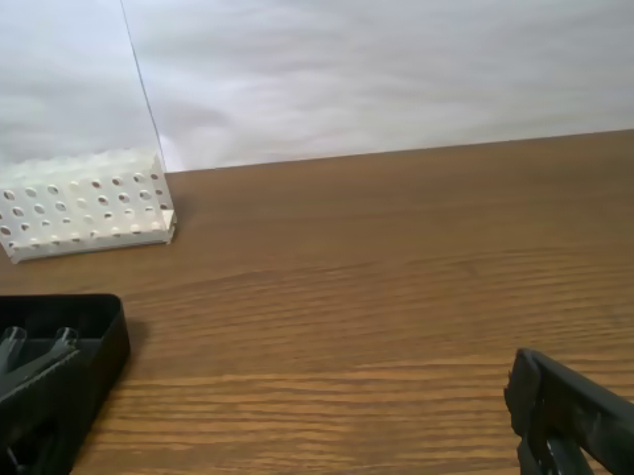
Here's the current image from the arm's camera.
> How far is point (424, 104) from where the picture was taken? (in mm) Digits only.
592
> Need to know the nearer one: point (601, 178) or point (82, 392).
point (82, 392)
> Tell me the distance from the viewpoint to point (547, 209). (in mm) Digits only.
464
